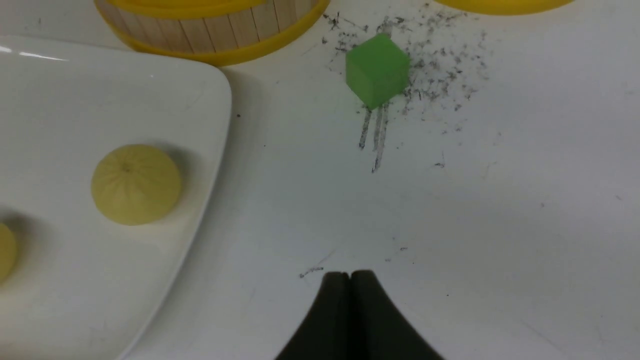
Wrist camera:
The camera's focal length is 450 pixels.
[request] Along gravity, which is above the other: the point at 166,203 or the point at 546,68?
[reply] point at 166,203
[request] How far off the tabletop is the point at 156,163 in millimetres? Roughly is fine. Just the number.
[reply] 37
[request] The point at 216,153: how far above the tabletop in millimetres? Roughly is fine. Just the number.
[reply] 18
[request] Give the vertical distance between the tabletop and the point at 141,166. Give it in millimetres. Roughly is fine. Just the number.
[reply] 41
